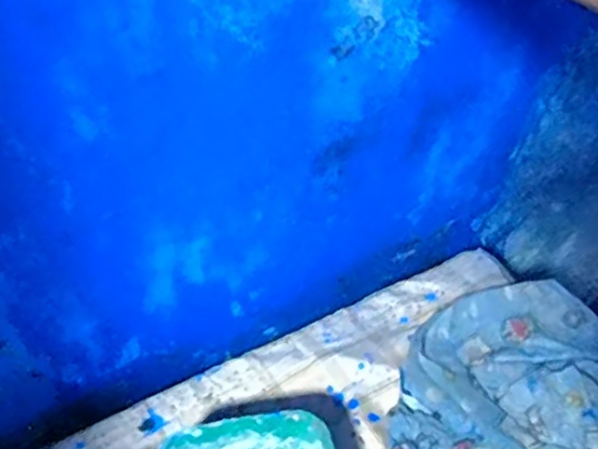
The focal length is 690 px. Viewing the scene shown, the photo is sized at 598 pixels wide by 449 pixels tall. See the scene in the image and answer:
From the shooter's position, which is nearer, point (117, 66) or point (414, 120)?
point (117, 66)

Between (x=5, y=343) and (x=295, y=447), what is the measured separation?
0.270m

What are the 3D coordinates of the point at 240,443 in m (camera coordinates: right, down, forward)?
(-0.049, 0.184, 0.558)

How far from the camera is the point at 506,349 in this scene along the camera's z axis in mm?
648

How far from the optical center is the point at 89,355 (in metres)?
0.647

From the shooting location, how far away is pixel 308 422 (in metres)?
0.538

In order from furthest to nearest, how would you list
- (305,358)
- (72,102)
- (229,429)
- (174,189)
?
(305,358), (174,189), (229,429), (72,102)

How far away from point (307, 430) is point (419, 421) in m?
0.103

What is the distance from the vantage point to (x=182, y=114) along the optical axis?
54.6 cm

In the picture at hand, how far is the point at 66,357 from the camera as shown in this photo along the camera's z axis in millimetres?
632

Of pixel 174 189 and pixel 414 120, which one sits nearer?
pixel 174 189

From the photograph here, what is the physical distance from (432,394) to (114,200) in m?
0.317

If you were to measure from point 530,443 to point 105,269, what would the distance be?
0.395 metres

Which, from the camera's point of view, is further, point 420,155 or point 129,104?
point 420,155

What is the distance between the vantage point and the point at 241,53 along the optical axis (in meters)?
0.534

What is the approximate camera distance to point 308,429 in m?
0.541

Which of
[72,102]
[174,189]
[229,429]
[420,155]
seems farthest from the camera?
[420,155]

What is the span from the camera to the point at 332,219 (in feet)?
2.424

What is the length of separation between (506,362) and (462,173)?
24.8 centimetres

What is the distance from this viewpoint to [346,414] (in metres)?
0.628

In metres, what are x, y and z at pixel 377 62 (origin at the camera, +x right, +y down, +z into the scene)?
(0.068, -0.139, 0.619)

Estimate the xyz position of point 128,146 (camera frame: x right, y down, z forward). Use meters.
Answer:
(-0.132, -0.059, 0.534)

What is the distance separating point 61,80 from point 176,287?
0.253 m
